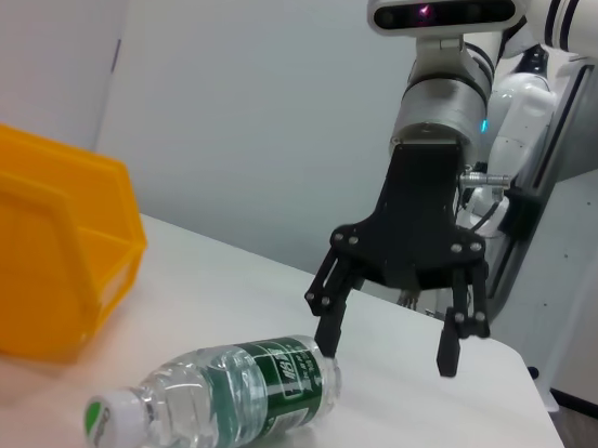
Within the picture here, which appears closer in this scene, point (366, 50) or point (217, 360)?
point (217, 360)

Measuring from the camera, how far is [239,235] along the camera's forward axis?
91.2 cm

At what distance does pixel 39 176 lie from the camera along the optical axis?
0.516m

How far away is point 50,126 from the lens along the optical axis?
0.755 meters

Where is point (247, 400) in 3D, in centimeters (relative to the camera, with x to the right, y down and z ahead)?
(-3.0, 10.2, 38.2)

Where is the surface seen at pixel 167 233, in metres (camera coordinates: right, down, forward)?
(-0.159, 0.011, 0.795)

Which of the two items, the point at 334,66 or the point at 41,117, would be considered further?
the point at 334,66

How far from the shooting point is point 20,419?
37.2 centimetres

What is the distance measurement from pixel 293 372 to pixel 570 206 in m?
1.694

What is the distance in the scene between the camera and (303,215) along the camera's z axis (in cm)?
90.8

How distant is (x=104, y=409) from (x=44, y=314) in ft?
0.356

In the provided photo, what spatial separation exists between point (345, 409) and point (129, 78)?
541 millimetres

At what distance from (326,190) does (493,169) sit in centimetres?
107.4

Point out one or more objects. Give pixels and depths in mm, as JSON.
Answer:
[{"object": "bottle", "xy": [218, 396], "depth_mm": 373}]

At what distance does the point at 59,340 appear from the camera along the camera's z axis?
42.2 cm

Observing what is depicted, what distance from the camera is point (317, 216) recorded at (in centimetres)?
90.9

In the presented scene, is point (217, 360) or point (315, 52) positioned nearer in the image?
point (217, 360)

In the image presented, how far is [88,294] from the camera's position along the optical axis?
0.410 m
